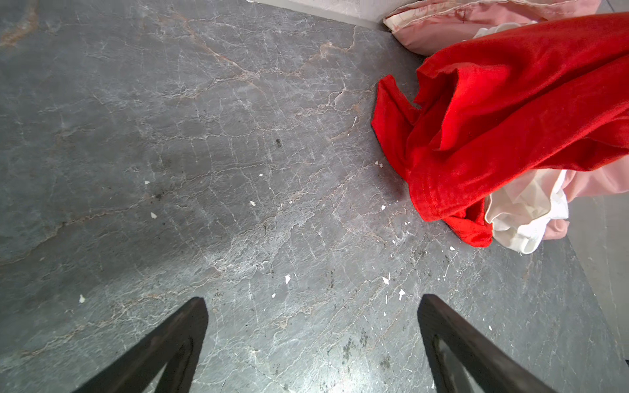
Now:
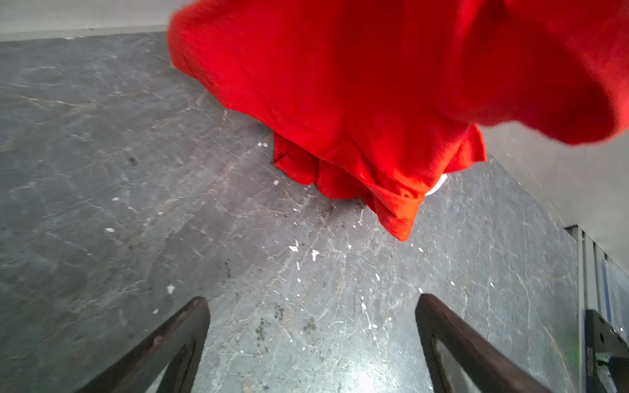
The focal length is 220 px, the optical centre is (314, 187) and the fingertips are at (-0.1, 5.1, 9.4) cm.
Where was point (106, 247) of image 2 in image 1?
[248, 219]
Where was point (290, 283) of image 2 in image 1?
[377, 314]
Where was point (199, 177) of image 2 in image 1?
[325, 178]
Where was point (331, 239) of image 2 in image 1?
[417, 284]
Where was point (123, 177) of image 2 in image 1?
[268, 155]
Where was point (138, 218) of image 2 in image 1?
[274, 200]
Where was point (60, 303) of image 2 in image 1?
[209, 257]
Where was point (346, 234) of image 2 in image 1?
[431, 284]
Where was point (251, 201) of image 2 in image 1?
[360, 218]
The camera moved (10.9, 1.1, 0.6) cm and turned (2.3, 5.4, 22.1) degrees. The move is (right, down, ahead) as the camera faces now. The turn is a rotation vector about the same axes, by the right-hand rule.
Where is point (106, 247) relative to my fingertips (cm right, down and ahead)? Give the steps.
In image 1: (248, 219)
Lens distortion: small
With the camera's turn undone = (248, 219) rotated by (-2.3, -5.4, -22.1) degrees = (244, 256)
Disparity in x = 244 - 106 = 138 px
Pixels from centre = 244 - 314 = -70 px
Depth = (focal length * move right - pixels from centre * move ahead) / disparity = (220 * 10.9 - (-70) * 0.6) / 138 = (2398 - (-42)) / 138 = 2440 / 138 = 17.7 cm
Right of the camera: about -16.8 cm
Down from the camera: about 4.6 cm
From the fingertips = (right, down, depth) - fingertips = (-16.8, 4.6, 17.7) - (-0.1, 5.1, 9.4) = (-16.7, -0.5, 8.3) cm
Is that point where the fingertips would close? no
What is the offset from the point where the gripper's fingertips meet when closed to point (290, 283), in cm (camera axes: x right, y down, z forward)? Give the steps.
In image 1: (377, 314)
Lens distortion: small
With the camera's turn undone = (377, 314) rotated by (-2.3, -5.4, -22.1) degrees = (401, 292)
Disparity in x = 401 - 290 = 111 px
Pixels from centre = 401 - 314 = 87 px
Depth = (focal length * move right - pixels from centre * move ahead) / disparity = (220 * 10.9 - 87 * 0.6) / 111 = (2398 - 52.2) / 111 = 2345.8 / 111 = 21.1 cm
Right of the camera: about -2.3 cm
Down from the camera: about 8.7 cm
From the fingertips = (right, down, depth) - fingertips = (-2.3, 8.7, 21.1) - (-0.1, 5.1, 9.4) = (-2.2, 3.6, 11.7) cm
Is that point where the fingertips would close? no
